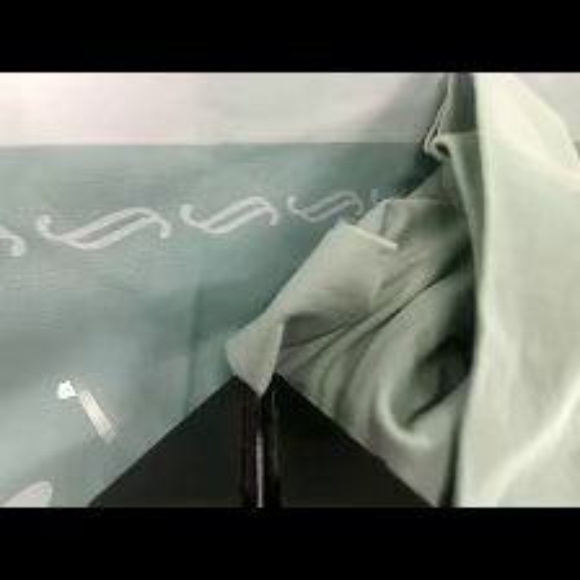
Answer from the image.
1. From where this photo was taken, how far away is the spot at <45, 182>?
12.9 cm.
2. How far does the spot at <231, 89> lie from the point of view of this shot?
14.7 cm.
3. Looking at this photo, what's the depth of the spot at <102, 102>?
12.9 cm.
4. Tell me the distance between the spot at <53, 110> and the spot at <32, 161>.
1.1 cm.
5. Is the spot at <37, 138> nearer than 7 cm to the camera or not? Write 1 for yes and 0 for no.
0
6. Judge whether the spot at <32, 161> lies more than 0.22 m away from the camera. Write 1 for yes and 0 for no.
0
